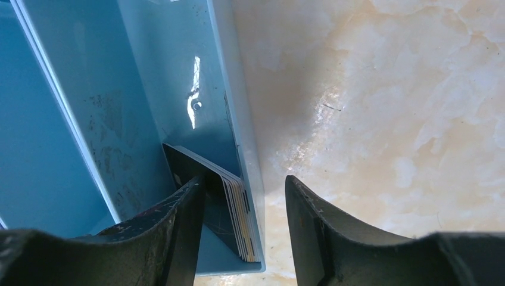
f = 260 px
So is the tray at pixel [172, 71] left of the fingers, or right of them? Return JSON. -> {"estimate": "left"}
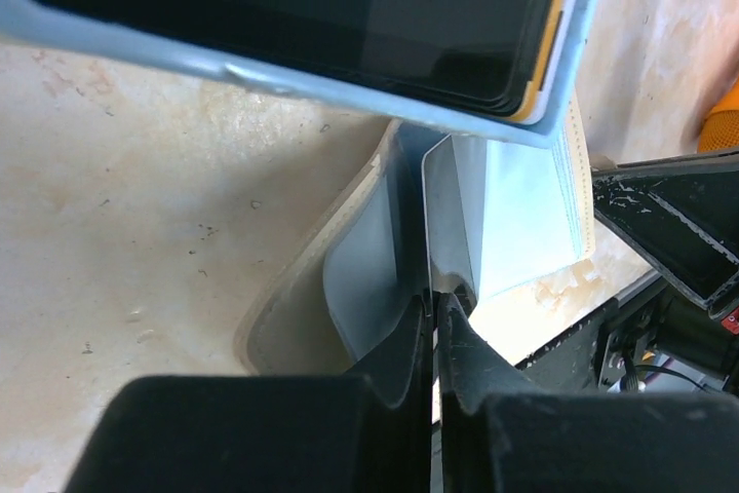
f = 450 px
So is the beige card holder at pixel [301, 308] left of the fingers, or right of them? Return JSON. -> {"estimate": "left"}
